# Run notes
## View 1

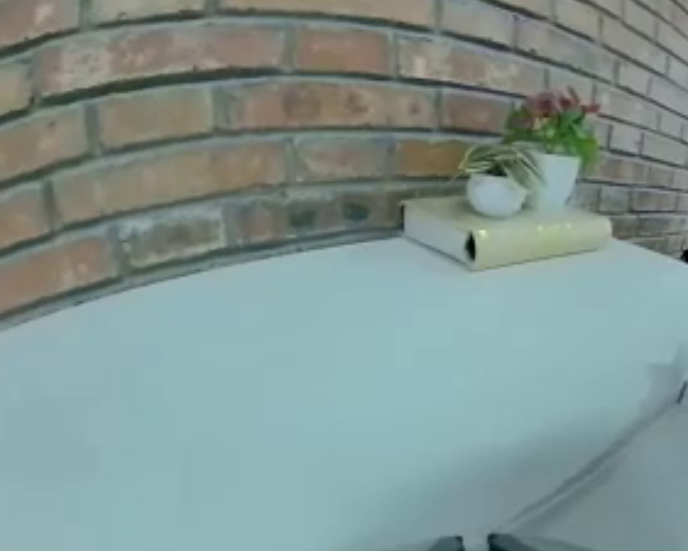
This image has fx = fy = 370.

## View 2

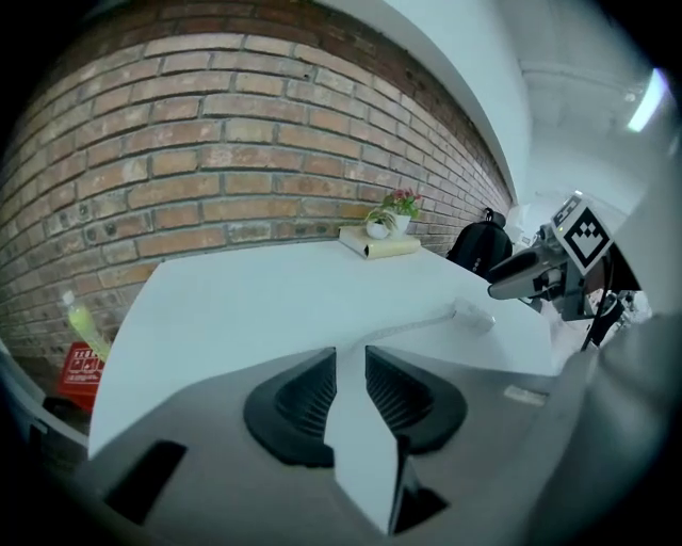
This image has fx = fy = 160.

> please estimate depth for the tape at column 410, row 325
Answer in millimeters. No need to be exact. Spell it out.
two hundred twenty-six millimetres
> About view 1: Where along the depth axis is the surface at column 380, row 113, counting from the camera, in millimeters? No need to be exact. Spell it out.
four hundred twenty-four millimetres
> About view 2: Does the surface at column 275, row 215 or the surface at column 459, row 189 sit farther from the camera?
the surface at column 459, row 189
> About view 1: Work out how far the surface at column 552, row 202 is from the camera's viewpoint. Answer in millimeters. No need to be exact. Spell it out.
four hundred millimetres
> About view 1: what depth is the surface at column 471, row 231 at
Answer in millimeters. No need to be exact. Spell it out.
three hundred thirty-seven millimetres
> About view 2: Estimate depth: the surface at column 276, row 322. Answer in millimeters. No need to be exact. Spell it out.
one hundred ninety-seven millimetres
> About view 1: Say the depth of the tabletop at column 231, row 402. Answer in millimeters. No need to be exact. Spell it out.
one hundred ninety-eight millimetres
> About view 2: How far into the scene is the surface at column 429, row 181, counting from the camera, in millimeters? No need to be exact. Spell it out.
six hundred fifteen millimetres
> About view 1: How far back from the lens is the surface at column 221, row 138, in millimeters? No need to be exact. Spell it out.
three hundred eighty-one millimetres
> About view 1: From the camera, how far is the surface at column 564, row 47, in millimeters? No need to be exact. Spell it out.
four hundred sixty-seven millimetres
